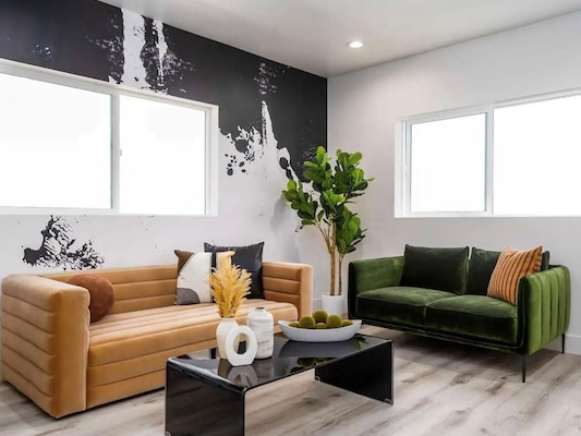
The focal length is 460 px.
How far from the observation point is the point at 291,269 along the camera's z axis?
137 inches

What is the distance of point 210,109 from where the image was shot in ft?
12.9

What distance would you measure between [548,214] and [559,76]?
994 mm

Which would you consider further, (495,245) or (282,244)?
(282,244)

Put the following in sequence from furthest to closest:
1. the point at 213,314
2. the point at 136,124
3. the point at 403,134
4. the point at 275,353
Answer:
the point at 403,134 → the point at 136,124 → the point at 213,314 → the point at 275,353

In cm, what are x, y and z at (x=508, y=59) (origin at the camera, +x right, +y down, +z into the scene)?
(167, -122, 350)

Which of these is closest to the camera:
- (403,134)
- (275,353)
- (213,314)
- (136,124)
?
(275,353)

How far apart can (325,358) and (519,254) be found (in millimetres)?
1722

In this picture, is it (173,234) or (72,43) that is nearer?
(72,43)

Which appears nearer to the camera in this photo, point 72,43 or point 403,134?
point 72,43

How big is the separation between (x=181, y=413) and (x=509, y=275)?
2.24 meters

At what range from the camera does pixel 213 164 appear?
3.92 meters

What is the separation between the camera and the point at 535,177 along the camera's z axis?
327 centimetres

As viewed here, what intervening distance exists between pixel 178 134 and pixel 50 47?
3.58 ft

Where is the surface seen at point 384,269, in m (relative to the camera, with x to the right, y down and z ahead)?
(0.77, 0.43, 3.77)

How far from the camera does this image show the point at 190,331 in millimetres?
2647

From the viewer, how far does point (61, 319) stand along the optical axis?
214 centimetres

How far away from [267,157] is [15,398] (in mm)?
2697

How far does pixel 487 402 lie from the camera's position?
2.36m

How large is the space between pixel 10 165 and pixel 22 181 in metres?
0.12

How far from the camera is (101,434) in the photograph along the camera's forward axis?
204 cm

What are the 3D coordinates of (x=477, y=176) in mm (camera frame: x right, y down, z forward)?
(1497, -335, 3639)

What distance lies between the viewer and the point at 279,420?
85.9 inches
